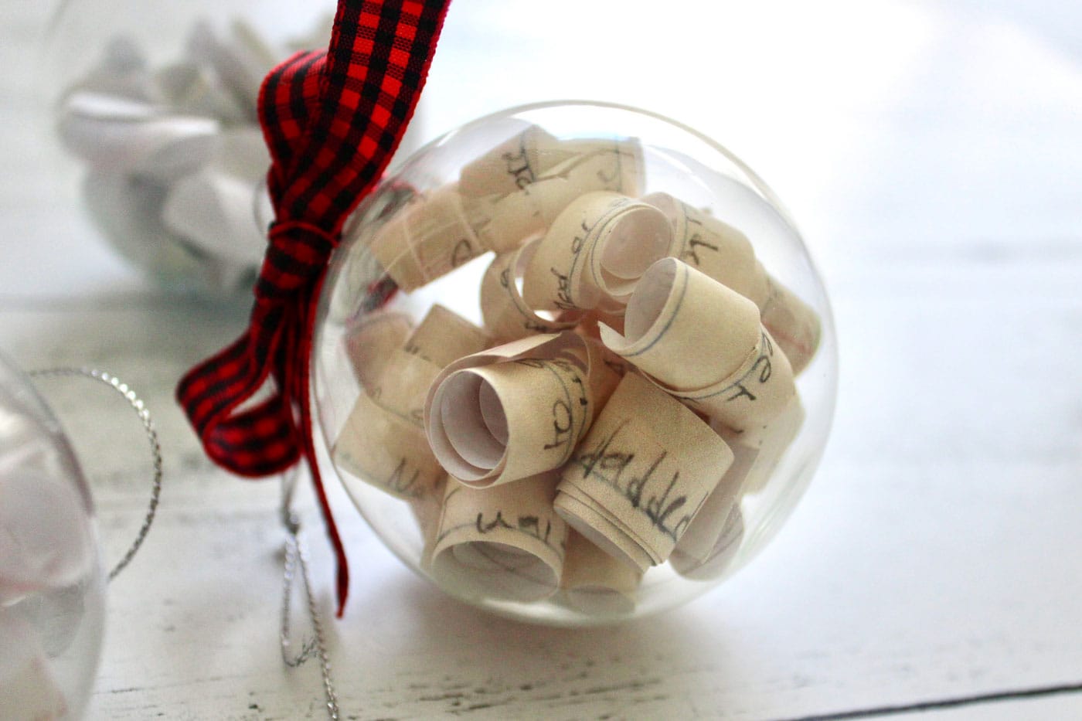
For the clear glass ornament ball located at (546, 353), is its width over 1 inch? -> Yes.
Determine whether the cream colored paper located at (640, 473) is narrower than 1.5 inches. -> Yes.
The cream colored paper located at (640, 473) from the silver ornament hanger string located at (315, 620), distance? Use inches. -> 2.6 inches.
